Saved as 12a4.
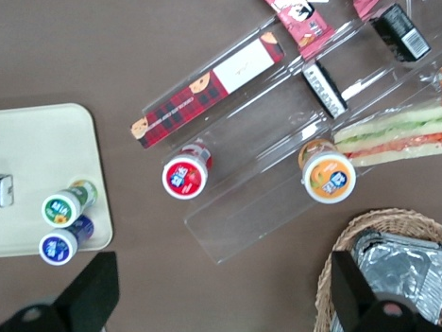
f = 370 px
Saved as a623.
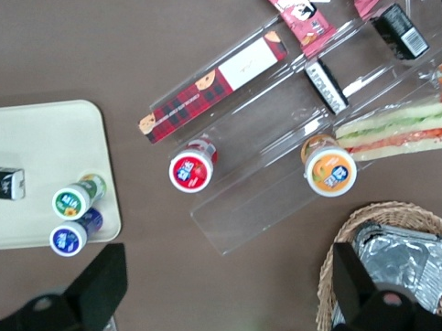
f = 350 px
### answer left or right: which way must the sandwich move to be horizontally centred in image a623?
left

